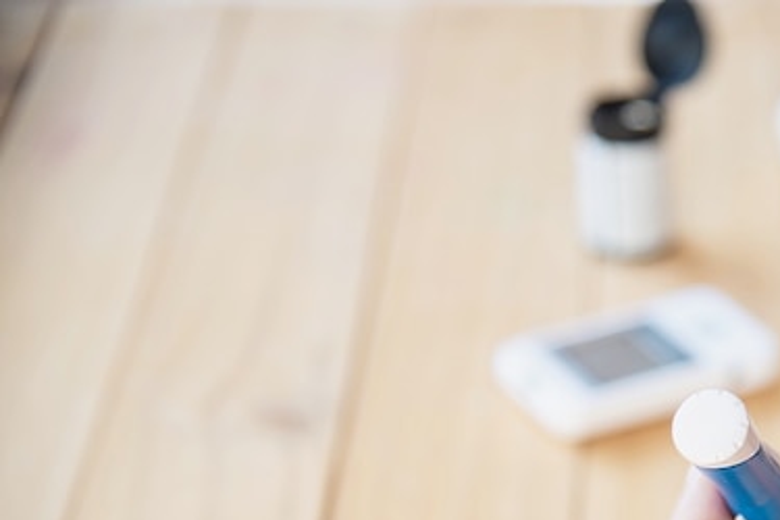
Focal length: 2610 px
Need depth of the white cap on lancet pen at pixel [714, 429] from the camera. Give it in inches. 19.9 inches
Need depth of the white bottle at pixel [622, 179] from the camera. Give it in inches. 30.7 inches
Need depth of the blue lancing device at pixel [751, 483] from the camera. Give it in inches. 20.9 inches
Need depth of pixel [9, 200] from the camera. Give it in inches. 32.6 inches
